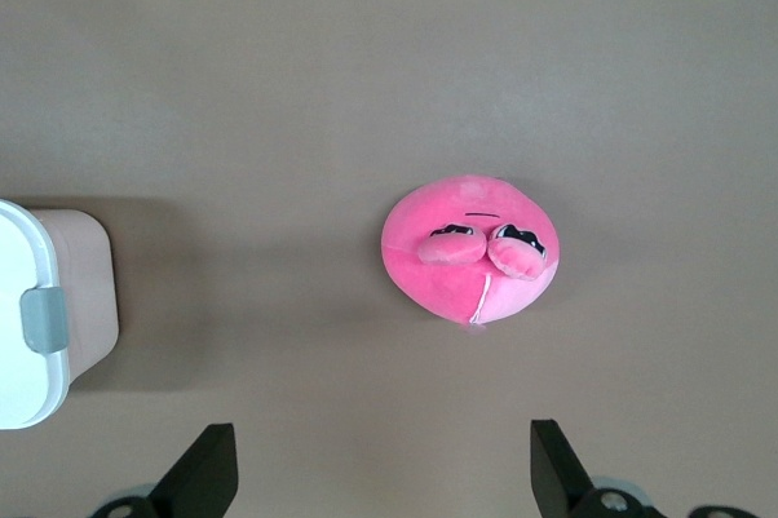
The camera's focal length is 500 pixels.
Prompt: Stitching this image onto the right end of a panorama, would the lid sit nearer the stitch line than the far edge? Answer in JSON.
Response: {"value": "yes"}

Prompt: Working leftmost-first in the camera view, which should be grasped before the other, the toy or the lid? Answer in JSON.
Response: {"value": "the lid"}

